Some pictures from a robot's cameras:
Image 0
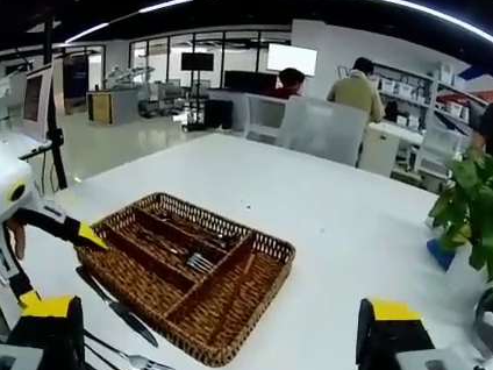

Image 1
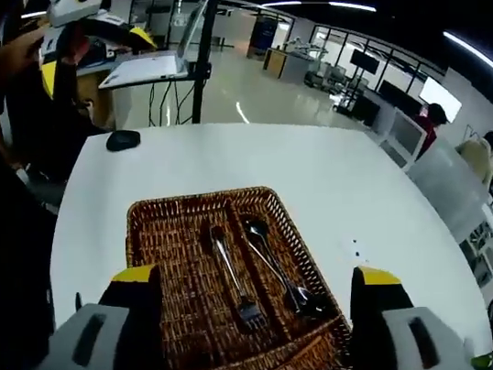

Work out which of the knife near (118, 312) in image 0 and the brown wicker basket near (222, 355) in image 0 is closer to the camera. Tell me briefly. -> Looks like the brown wicker basket.
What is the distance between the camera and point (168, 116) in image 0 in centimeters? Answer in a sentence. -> The depth is 569.6 cm.
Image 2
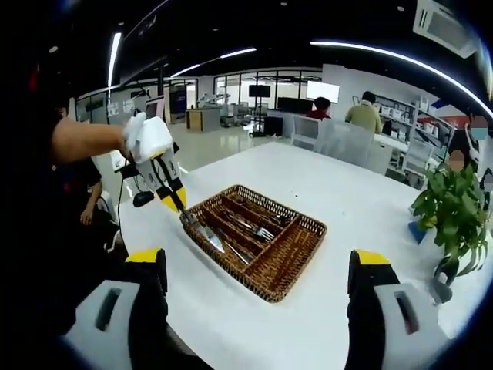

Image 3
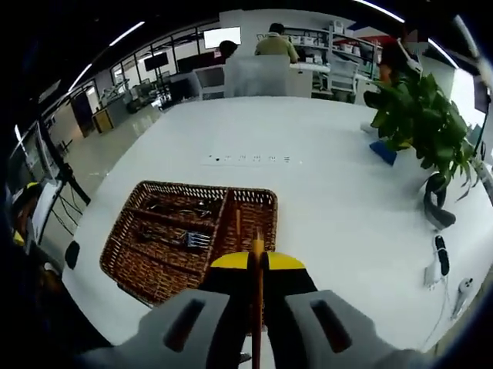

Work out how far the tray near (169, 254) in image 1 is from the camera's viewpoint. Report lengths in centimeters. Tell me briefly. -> 27.2 cm.
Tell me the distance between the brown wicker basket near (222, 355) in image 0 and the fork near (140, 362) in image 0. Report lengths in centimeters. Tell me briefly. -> approx 11.5 cm
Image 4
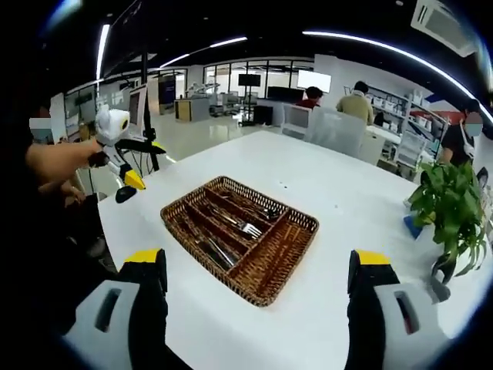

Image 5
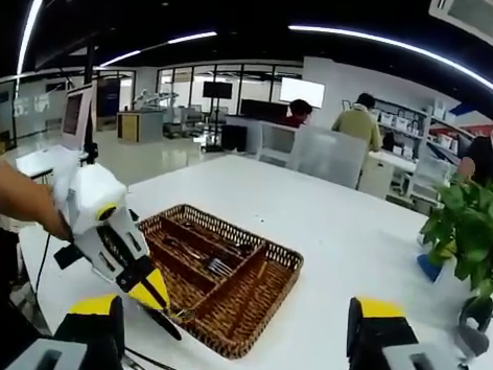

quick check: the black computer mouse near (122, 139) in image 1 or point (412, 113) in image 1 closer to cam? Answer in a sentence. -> I'd say the black computer mouse near (122, 139) in image 1.
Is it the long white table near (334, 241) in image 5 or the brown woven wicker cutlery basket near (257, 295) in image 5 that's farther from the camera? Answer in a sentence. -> The long white table is the farther one.
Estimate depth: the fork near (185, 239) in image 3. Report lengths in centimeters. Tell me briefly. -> 27.9 cm or so.
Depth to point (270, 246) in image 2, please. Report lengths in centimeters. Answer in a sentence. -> I'd estimate 36.0 cm.
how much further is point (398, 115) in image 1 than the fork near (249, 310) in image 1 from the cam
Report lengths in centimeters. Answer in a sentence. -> My estimate is 114.4 cm.
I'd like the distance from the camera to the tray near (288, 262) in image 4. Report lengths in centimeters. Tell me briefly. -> 33.0 cm from the camera.
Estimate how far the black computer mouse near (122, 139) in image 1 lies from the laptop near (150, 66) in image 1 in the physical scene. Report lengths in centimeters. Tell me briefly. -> Estimated: 30.5 cm.
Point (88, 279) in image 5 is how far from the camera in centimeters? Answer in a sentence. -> It's about 32.6 cm away.
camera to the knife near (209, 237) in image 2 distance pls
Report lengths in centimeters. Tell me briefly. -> 25.2 cm, roughly.
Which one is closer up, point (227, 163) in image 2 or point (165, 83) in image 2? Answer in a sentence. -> Point (227, 163) in image 2 is nearer the lens.
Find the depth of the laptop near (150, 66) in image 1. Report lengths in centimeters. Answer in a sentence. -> It's 51.2 cm away.
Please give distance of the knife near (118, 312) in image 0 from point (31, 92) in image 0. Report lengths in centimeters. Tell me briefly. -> approx 80.8 cm
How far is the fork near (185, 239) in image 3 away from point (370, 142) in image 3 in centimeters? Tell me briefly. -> Somewhere around 67.3 cm.
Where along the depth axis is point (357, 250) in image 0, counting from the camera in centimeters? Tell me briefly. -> About 51.1 cm from the camera.
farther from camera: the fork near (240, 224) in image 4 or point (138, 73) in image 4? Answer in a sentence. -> It's point (138, 73) in image 4.
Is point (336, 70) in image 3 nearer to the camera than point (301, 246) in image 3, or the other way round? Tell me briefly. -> point (301, 246) in image 3
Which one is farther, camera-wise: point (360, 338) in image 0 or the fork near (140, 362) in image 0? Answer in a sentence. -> The fork near (140, 362) in image 0 is more distant.
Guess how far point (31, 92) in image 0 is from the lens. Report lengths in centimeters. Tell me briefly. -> Roughly 56.2 cm.
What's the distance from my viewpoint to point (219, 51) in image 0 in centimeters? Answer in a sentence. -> The camera is 553.0 cm from point (219, 51) in image 0.
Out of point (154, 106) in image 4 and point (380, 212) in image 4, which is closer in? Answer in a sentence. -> It looks like point (380, 212) in image 4 is nearer.
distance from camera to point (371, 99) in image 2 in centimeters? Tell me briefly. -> Estimated at 167.6 cm.
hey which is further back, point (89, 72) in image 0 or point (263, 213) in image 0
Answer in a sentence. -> Point (89, 72) in image 0 is the more distant one.
